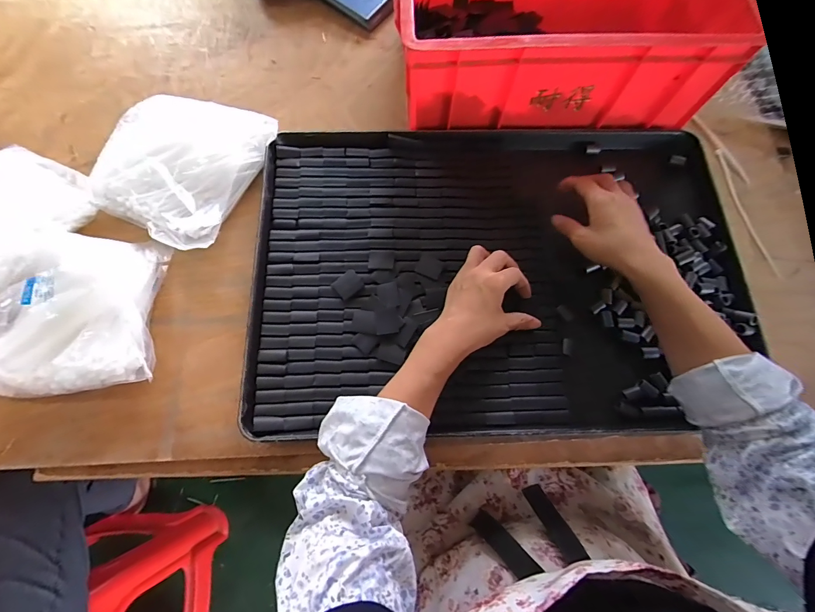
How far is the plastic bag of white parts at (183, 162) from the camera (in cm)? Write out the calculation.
Endpoints: (228, 106), (152, 239)
Actual size ≈ 20.0 cm
Size in pixels = √((228 − 152)² + (239 − 106)²) = 153 px
Focal length ≈ 360 px
Depth = focal length × actual size ÷ size in pixels = 360 × 20.0 ÷ 153 = 47.1 cm
